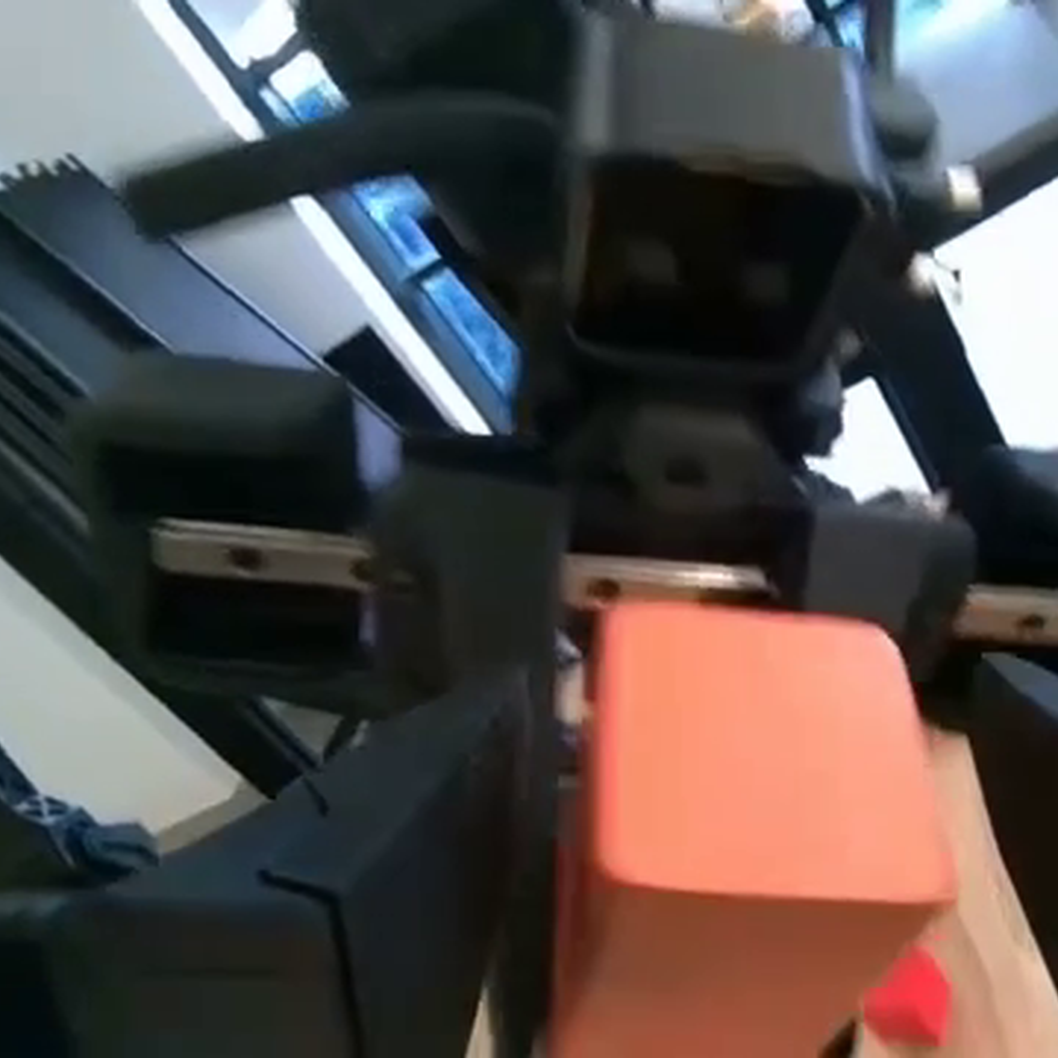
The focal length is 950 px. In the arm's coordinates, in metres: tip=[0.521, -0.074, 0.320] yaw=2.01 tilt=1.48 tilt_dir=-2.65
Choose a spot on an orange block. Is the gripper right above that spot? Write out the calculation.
Orange block: at (753, 853)
Where the gripper would land: (763, 694)
Error right in the picture ≈ -0.003 m
Error up in the picture ≈ -0.022 m
Picture right, in the arm's axes = (cos(yaw), sin(yaw)) = (cos(2.01), sin(2.01)) = (-0.425, 0.905)
Picture up, in the arm's axes = (-sin(yaw), cos(yaw)) = (-0.905, -0.425)
Move = error right × picture right + error up × picture up = -0.003 × (-0.425, 0.905) + (-0.022) × (-0.905, -0.425) = (0.021, 0.007) m
Goal = tip + move = (0.521, -0.074) + (0.021, 0.007) = (0.542, -0.067) m
Length of the move = √(0.021² + 0.007²) = 0.022 m
Lined up (within 0.02 m)? 0.022 ≥ 0.02, so no
